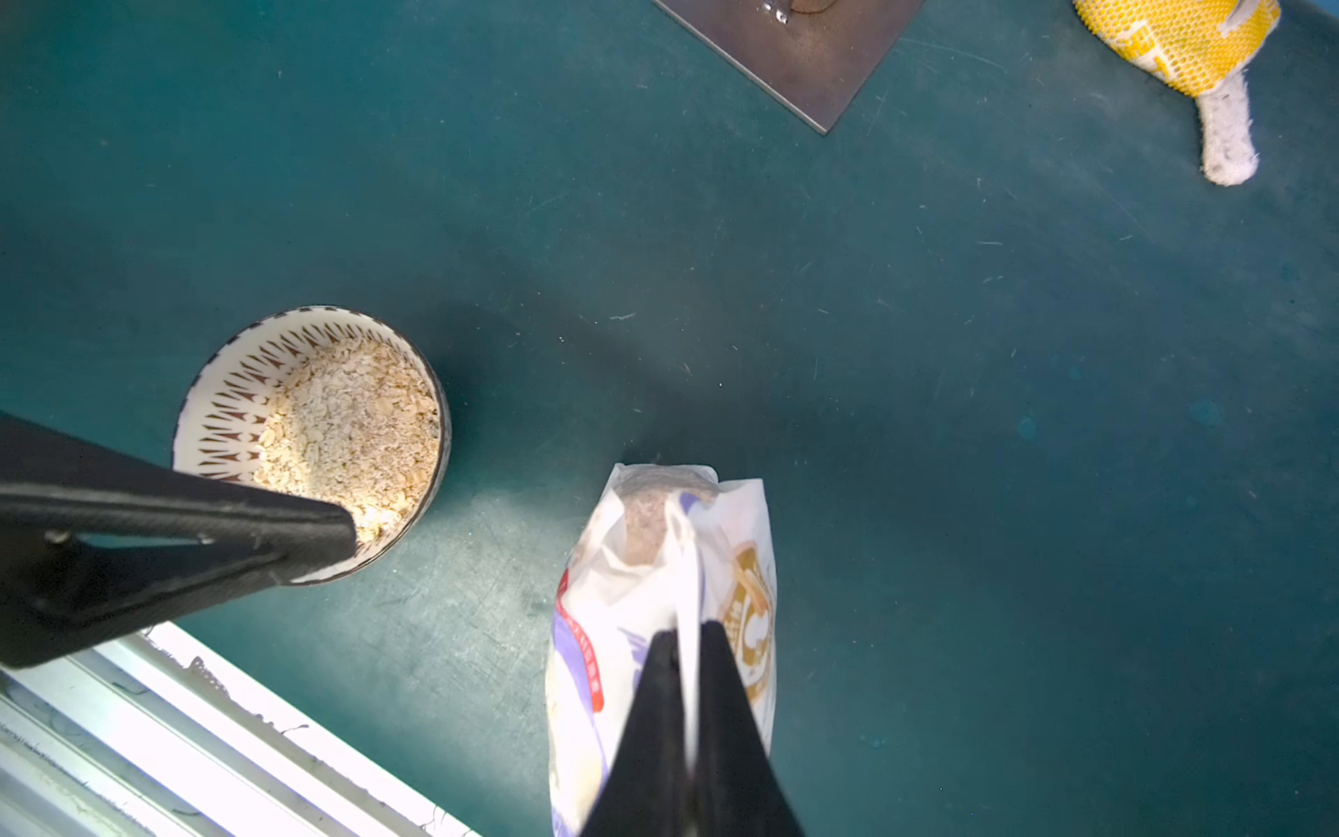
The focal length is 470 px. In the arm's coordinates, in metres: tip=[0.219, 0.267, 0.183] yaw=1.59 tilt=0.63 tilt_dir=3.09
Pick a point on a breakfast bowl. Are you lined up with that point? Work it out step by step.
Breakfast bowl: pixel (217, 384)
Where the gripper would land if it went straight down: (654, 551)
Error right in the picture ~ -0.201 m
Error up in the picture ~ 0.074 m
Picture right, in the arm's axes = (cos(yaw), sin(yaw)) = (cos(1.59), sin(1.59)) = (-0.019, 1.000)
Picture up, in the arm's axes = (-sin(yaw), cos(yaw)) = (-1.000, -0.019)
Move = error right * picture right + error up * picture up = -0.201 * (-0.019, 1.000) + 0.074 * (-1.000, -0.019) = (-0.070, -0.202) m
Target = tip + move = (0.219, 0.267) + (-0.070, -0.202) = (0.149, 0.065) m
Distance to move = sqrt((-0.070)**2 + (-0.202)**2) = 0.214 m
Lined up (within 0.02 m)? 0.214 >= 0.02, so no
